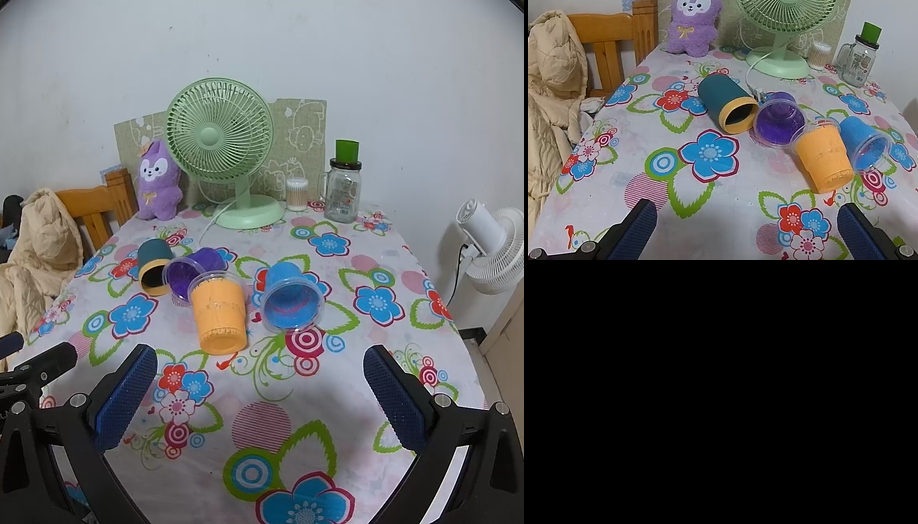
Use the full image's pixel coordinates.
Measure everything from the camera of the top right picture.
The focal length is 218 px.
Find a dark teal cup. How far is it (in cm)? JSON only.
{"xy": [726, 104], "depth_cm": 30.5}
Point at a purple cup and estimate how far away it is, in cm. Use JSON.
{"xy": [780, 118], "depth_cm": 37.0}
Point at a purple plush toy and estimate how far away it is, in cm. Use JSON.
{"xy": [694, 19], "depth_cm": 47.3}
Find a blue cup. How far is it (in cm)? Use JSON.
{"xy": [866, 144], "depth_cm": 27.4}
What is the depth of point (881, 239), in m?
0.070
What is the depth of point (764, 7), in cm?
38.0
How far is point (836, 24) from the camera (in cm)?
56.3
